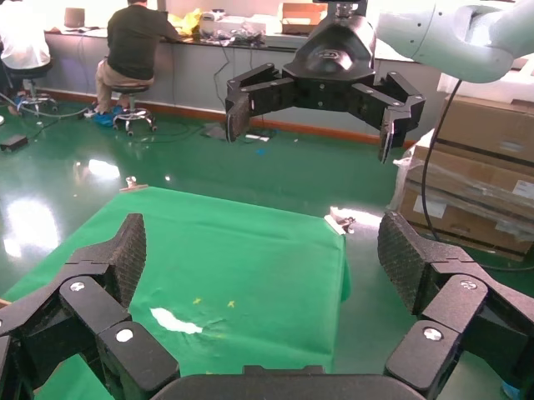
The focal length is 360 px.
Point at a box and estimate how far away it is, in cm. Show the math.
Pixel: (527, 139)
Endpoints: (513, 170), (529, 104)
Apparent size = √((529 - 513)² + (170 - 104)²) = 68 px
True size ≈ 30.7 cm
Depth = focal length × true size / apparent size = 360 × 30.7 / 68 = 162.5 cm
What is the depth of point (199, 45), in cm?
323.4
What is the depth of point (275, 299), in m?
0.675
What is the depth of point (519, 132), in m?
1.665
